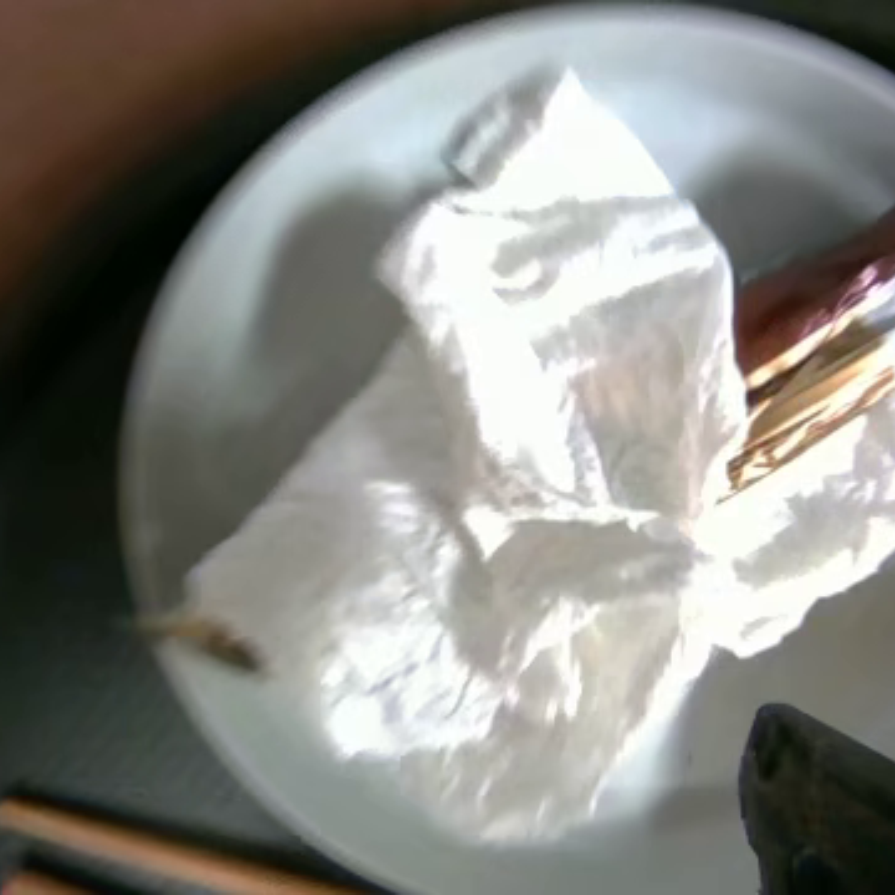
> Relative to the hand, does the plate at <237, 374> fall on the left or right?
left
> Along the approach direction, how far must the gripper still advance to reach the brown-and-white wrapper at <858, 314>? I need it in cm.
~8.5 centimeters
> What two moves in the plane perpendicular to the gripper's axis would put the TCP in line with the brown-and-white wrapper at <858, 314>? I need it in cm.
10.0 centimeters to the right / 2.9 centimeters up
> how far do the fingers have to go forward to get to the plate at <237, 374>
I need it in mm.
~96 millimeters
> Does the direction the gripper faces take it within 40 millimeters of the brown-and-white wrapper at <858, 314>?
no
